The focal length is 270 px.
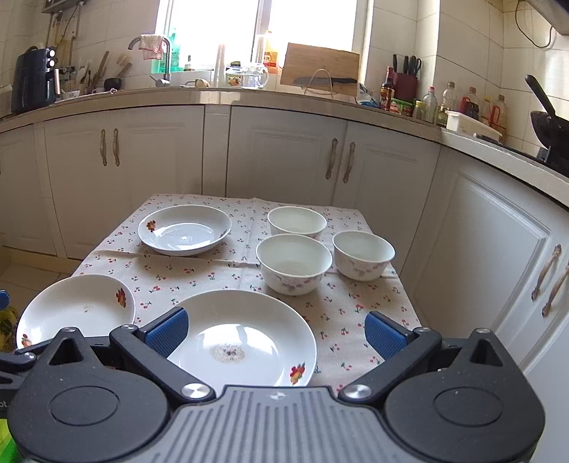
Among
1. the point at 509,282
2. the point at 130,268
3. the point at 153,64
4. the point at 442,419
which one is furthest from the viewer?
the point at 153,64

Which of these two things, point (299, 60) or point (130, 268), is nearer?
point (130, 268)

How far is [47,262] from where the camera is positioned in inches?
41.77

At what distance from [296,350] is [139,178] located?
898mm

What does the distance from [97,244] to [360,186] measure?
1134 millimetres

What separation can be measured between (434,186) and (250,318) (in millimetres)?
907

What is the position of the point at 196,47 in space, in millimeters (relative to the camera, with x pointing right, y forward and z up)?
(-454, 1171, 986)

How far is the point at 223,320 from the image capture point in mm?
325

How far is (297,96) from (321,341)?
703 millimetres

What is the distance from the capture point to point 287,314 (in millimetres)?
324

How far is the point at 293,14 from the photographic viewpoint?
1.128 meters

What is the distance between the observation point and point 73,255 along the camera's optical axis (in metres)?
1.057

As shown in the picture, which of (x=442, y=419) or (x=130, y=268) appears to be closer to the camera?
(x=442, y=419)

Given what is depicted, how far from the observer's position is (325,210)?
70.0cm

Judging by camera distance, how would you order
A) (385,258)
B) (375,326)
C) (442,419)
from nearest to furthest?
(442,419) < (375,326) < (385,258)

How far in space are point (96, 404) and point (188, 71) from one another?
1.498 m

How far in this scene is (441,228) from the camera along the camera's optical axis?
87.3cm

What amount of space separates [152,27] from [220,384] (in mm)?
1593

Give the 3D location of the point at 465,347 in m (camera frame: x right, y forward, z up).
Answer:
(0.058, 0.067, -0.035)

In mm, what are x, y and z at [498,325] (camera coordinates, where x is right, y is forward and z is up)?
(564, 526, -235)

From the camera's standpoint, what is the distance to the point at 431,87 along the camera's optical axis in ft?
3.099

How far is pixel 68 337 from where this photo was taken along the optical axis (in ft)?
0.208
